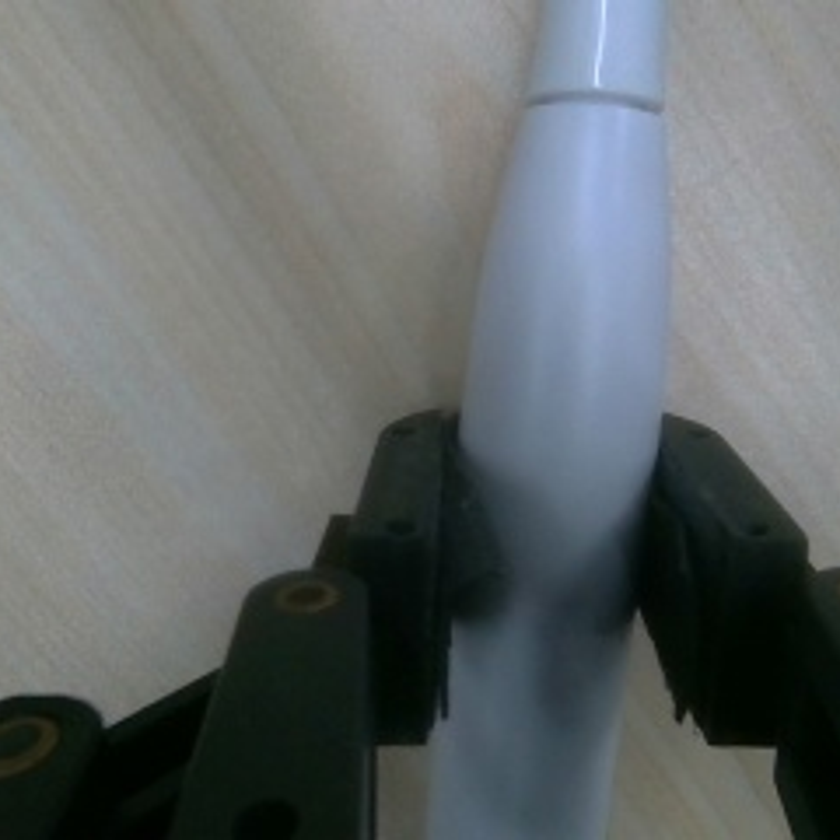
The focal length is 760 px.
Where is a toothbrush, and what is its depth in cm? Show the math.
Location: (561, 393)
Edge pixels: (465, 412), (660, 429)
Size in the image = √((660 - 465)² + (429 - 412)²) = 196 px
Physical size ≈ 2.2 cm
Distance from the camera = focal length · physical size / size in the image = 760 · 2.2 / 196 = 8.5 cm
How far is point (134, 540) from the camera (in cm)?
11.6
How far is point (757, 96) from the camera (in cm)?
10.3
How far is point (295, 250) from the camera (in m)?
0.107
